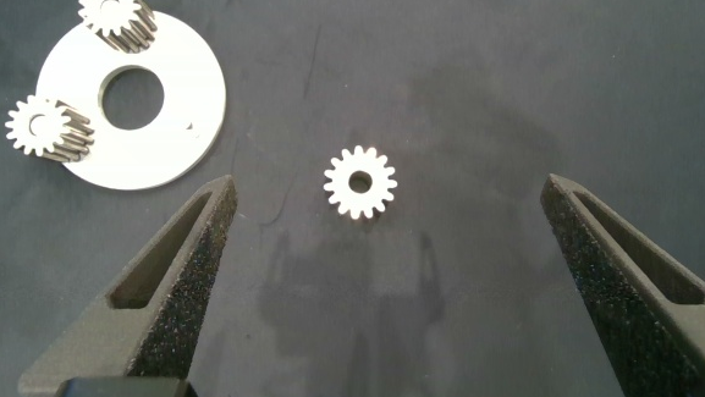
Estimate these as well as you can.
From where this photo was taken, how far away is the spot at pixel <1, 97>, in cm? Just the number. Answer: 30.1
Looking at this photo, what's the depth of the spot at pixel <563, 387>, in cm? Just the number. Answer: 28.7
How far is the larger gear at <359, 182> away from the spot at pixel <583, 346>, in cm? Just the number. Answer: 20.6
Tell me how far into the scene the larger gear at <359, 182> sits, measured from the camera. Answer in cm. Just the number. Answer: 28.4
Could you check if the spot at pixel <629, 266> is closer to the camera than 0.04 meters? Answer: no
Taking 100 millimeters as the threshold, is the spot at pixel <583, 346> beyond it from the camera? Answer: yes
